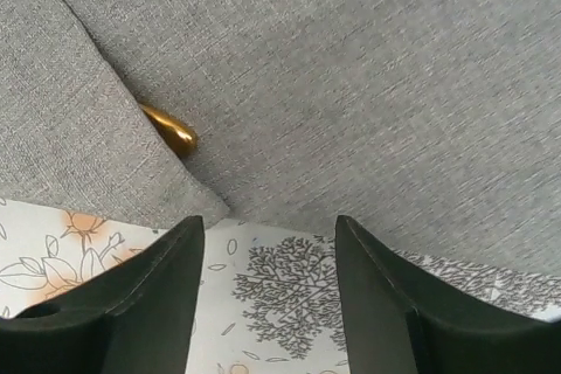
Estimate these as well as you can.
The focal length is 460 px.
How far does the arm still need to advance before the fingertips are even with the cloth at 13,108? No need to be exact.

Roughly 5 centimetres

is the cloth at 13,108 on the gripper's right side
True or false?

False

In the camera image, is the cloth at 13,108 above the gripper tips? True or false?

True

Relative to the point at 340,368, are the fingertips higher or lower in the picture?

Higher

